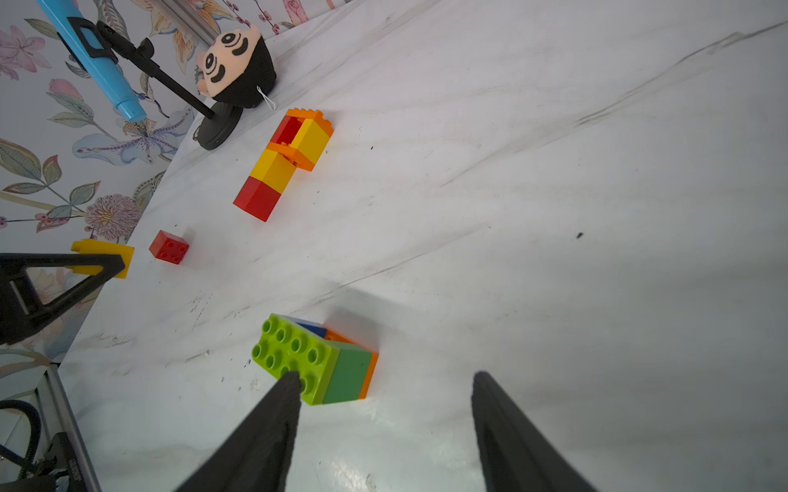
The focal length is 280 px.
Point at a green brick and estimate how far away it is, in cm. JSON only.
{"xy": [291, 349], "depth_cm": 17.3}
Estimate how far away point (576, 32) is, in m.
0.227
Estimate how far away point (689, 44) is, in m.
0.182
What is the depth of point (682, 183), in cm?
15.8
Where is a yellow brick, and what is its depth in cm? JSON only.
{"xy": [275, 169], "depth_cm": 33.5}
